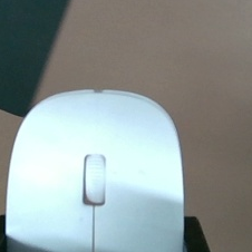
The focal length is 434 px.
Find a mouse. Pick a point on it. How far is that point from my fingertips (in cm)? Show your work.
Where the fingertips would meet: at (96, 250), depth ~ 16.4 cm
Mouse: at (96, 194), depth ~ 13.6 cm
Ahead = object depth - fingertip depth = 13.6 - 16.4 = -2.8 cm
Right of the fingertips ~ 0.2 cm
Down from the fingertips ~ -2.8 cm
Straight-line distance = sqrt(ahead**2 + right**2 + down**2) = sqrt((-2.8)**2 + 0.2**2 + (-2.8)**2) = 4.0 cm
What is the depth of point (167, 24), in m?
0.550
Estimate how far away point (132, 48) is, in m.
0.557
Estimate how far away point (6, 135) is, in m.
0.586
